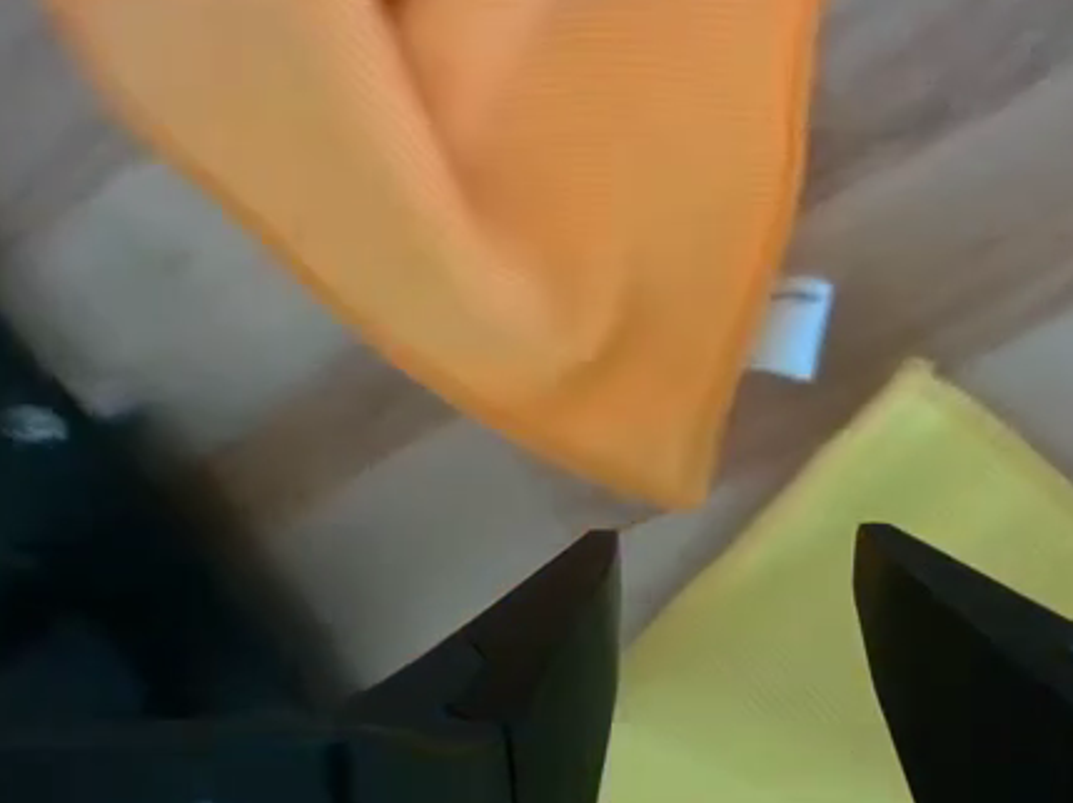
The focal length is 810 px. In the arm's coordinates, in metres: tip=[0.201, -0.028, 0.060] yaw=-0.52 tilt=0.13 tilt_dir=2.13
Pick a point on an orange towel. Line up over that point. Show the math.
Orange towel: pixel (497, 138)
Spot straight below the gripper: (743, 412)
Error right in the picture ≈ -0.049 m
Error up in the picture ≈ 0.058 m
Picture right, in the arm's axes = (cos(yaw), sin(yaw)) = (cos(-0.52), sin(-0.52)) = (0.868, -0.497)
Picture up, in the arm's axes = (-sin(yaw), cos(yaw)) = (0.497, 0.868)
Move = error right × picture right + error up × picture up = -0.049 × (0.868, -0.497) + 0.058 × (0.497, 0.868) = (-0.014, 0.075) m
New position = tip + move = (0.201, -0.028) + (-0.014, 0.075) = (0.187, 0.047) m
Distance to move = √((-0.014)² + 0.075²) = 0.076 m
Lined up before moving (within 0.02 m)? 0.076 ≥ 0.02, so no
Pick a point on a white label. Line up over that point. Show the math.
White label: pixel (787, 350)
Spot straight below the gripper: (743, 412)
Error right in the picture ≈ 0.009 m
Error up in the picture ≈ 0.017 m
Picture right, in the arm's axes = (cos(yaw), sin(yaw)) = (cos(-0.52), sin(-0.52)) = (0.868, -0.497)
Picture up, in the arm's axes = (-sin(yaw), cos(yaw)) = (0.497, 0.868)
Move = error right × picture right + error up × picture up = 0.009 × (0.868, -0.497) + 0.017 × (0.497, 0.868) = (0.016, 0.010) m
New position = tip + move = (0.201, -0.028) + (0.016, 0.010) = (0.217, -0.018) m
Distance to move = √(0.016² + 0.010²) = 0.019 m
Lined up before moving (within 0.02 m)? 0.019 < 0.02, so yes
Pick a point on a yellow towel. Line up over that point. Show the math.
Yellow towel: pixel (754, 771)
Spot straight below the gripper: (743, 412)
Error right in the picture ≈ 0.006 m
Error up in the picture ≈ -0.082 m
Picture right, in the arm's axes = (cos(yaw), sin(yaw)) = (cos(-0.52), sin(-0.52)) = (0.868, -0.497)
Picture up, in the arm's axes = (-sin(yaw), cos(yaw)) = (0.497, 0.868)
Move = error right × picture right + error up × picture up = 0.006 × (0.868, -0.497) + (-0.082) × (0.497, 0.868) = (-0.036, -0.074) m
New position = tip + move = (0.201, -0.028) + (-0.036, -0.074) = (0.165, -0.102) m
Distance to move = √((-0.036)² + (-0.074)²) = 0.082 m
Lined up before moving (within 0.02 m)? 0.082 ≥ 0.02, so no
